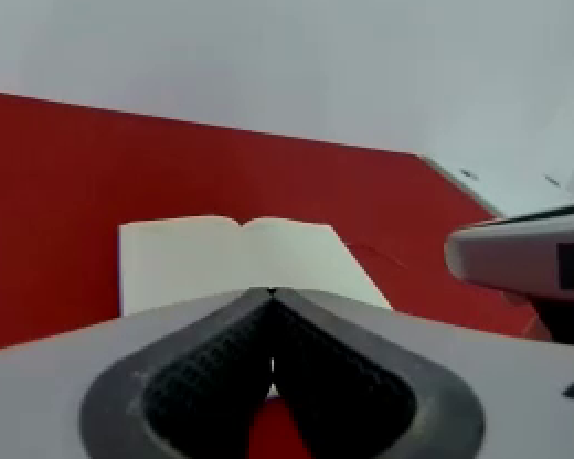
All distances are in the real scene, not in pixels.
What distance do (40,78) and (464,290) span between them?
0.790 meters

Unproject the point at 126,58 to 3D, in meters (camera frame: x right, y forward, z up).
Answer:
(-0.292, 0.502, 0.295)

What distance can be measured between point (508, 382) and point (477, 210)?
0.806m

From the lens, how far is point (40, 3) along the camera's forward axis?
38.3 cm

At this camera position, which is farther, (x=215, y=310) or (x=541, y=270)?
(x=541, y=270)

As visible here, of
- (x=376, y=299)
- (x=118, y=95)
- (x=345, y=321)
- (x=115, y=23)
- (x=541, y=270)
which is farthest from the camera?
(x=118, y=95)

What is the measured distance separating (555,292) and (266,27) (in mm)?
617

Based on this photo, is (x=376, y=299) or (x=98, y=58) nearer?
(x=376, y=299)

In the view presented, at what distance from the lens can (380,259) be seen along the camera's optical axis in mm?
484

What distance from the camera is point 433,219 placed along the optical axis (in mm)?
638

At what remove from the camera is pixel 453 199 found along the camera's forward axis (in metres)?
0.753

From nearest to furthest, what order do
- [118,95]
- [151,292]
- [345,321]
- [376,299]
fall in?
[345,321]
[151,292]
[376,299]
[118,95]

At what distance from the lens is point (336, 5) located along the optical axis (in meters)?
0.570

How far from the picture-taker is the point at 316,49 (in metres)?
0.621

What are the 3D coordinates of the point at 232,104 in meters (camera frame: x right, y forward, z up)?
(-0.111, 0.639, 0.252)

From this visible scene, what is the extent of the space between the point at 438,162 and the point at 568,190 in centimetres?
84.9

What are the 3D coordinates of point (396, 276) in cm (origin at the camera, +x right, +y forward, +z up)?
(14.9, 46.2, -6.9)

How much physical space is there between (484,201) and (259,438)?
80.3 centimetres

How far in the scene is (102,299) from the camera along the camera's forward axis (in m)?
0.290

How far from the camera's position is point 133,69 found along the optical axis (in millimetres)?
520

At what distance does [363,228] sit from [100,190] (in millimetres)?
388

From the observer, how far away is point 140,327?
0.084m

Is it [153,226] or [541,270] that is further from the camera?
[153,226]
